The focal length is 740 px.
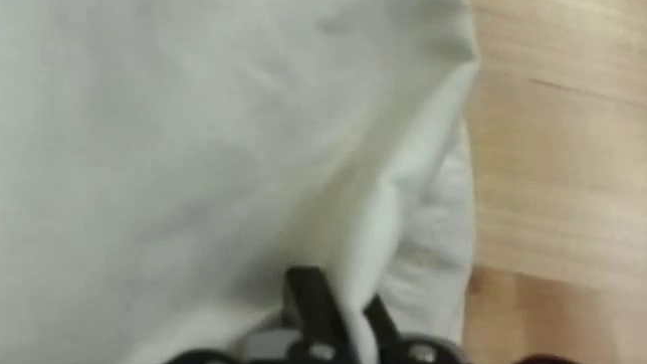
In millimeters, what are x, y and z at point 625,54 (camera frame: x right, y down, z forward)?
(89, -37, 243)

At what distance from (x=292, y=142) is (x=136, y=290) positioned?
0.054 m

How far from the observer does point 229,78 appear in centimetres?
19.1

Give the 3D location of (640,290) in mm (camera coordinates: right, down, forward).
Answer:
(85, 30, 217)

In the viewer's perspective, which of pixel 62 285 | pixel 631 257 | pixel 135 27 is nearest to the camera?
pixel 62 285

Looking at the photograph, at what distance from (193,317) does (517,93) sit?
0.376 feet

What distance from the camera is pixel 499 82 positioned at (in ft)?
0.735

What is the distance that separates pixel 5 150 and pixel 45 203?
0.055ft

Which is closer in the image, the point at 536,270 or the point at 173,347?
the point at 173,347

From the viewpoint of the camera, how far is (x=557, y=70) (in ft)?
0.763

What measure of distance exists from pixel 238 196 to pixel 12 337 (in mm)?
65

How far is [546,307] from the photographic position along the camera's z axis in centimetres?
20.5

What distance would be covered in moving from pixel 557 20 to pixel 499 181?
0.058 meters

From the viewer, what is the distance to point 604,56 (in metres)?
0.240

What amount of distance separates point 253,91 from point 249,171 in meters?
0.021

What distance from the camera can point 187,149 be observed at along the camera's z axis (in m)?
0.185

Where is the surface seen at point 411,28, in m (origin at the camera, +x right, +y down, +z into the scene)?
(0.021, -0.039, 0.198)

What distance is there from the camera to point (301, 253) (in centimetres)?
17.8

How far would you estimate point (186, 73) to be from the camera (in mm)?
190

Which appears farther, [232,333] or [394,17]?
[394,17]

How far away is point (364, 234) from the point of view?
0.547 ft

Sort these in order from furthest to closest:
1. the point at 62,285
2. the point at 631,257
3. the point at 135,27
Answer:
the point at 631,257
the point at 135,27
the point at 62,285

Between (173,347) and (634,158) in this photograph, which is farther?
(634,158)
